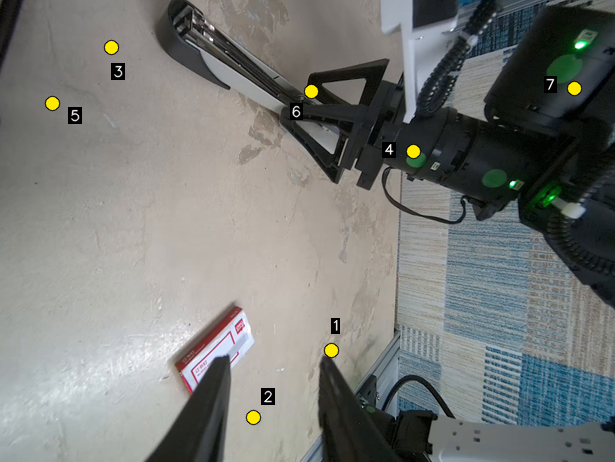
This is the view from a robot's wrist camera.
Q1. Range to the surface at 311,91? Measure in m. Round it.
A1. roughly 0.29 m

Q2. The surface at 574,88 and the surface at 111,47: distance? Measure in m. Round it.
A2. roughly 0.29 m

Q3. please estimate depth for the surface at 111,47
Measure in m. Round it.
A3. roughly 0.14 m

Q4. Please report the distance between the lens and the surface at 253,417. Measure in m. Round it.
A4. roughly 0.27 m

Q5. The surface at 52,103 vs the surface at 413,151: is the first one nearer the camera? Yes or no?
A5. yes

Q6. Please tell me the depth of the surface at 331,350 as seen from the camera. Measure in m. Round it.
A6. roughly 0.42 m

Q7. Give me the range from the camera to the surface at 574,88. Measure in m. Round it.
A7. roughly 0.19 m

